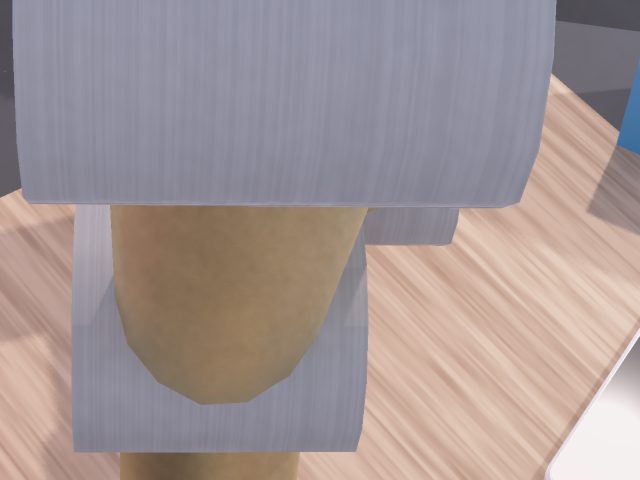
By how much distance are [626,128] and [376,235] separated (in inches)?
9.68

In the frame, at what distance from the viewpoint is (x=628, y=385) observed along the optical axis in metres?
0.735

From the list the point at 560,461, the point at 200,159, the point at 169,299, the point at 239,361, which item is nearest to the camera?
the point at 200,159

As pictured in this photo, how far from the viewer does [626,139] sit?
2.730ft

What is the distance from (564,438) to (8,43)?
1.053 ft

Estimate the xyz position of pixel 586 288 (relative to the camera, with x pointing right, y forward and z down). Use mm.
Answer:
(113, 779, 21)

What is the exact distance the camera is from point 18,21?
254mm

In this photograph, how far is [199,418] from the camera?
0.480 metres

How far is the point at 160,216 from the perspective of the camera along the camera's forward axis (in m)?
0.337

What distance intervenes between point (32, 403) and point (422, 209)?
197 millimetres

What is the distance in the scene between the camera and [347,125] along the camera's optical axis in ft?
0.872

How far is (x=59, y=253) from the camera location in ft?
2.525

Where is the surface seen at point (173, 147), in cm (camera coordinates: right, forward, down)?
(-2.1, 26.6, -1.3)

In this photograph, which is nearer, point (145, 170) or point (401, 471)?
point (145, 170)

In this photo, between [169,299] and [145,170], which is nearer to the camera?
[145,170]

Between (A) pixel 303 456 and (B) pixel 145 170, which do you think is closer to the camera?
(B) pixel 145 170

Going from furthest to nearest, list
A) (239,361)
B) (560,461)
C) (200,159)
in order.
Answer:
(560,461) → (239,361) → (200,159)

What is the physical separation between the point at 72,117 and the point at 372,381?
48.5cm

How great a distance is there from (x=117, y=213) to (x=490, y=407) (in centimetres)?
37.8

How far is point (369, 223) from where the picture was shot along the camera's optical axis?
2.003 ft

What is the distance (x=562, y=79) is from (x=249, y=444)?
1.370ft

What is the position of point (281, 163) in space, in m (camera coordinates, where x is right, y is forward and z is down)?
(-0.006, 0.271, -0.011)

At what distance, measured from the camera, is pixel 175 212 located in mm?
328
